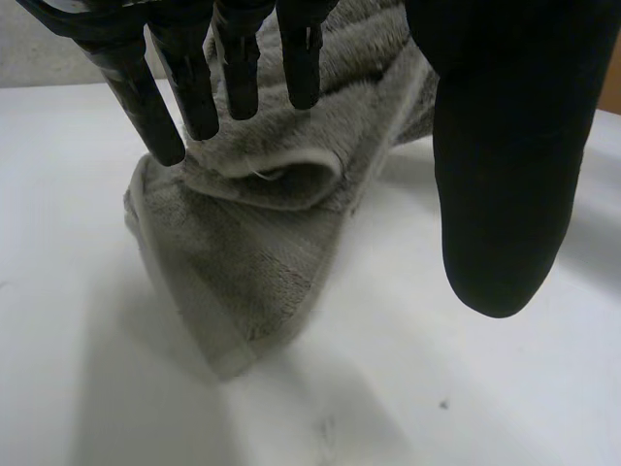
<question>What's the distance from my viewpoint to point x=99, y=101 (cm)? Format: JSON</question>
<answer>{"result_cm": 54.0}</answer>
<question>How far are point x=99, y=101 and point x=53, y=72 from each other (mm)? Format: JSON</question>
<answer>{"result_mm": 118}</answer>
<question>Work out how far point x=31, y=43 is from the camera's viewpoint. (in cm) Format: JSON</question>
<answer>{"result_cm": 55.2}</answer>
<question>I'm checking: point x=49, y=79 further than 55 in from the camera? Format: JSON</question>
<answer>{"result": false}</answer>
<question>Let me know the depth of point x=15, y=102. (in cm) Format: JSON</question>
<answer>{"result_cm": 51.4}</answer>
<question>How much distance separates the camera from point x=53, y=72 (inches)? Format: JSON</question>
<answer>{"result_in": 22.9}</answer>
